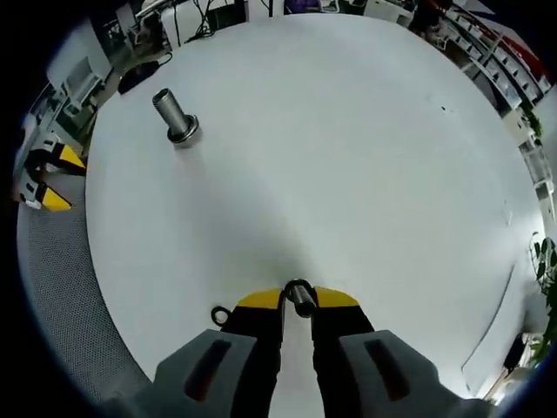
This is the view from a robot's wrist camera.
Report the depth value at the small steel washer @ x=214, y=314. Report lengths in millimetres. 123 millimetres from the camera.
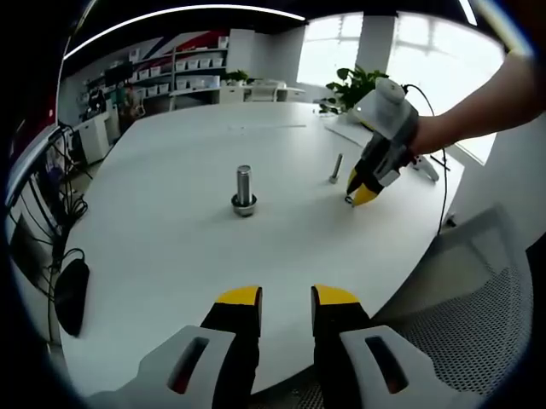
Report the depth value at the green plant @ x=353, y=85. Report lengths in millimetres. 774 millimetres from the camera.
